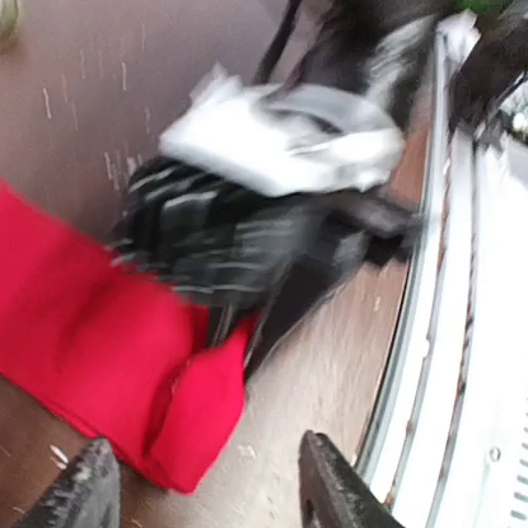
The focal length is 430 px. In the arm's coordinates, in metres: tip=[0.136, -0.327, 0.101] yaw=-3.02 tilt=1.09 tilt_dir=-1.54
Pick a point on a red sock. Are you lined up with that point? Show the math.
Red sock: at (97, 340)
Spot straight below the gripper: (175, 477)
Offset right in the picture ~ -0.038 m
Offset up in the picture ~ 0.059 m
Picture right, in the arm's axes = (cos(yaw), sin(yaw)) = (cos(-3.02), sin(-3.02)) = (-0.993, -0.121)
Picture up, in the arm's axes = (-sin(yaw), cos(yaw)) = (0.121, -0.993)
Move = offset right * picture right + offset up * picture up = -0.038 * (-0.993, -0.121) + 0.059 * (0.121, -0.993) = (0.045, -0.054) m
Goal = tip + move = (0.136, -0.327) + (0.045, -0.054) = (0.181, -0.381) m
Distance to move = sqrt(0.045**2 + (-0.054)**2) = 0.070 m
Lined up (within 0.02 m)? 0.070 >= 0.02, so no
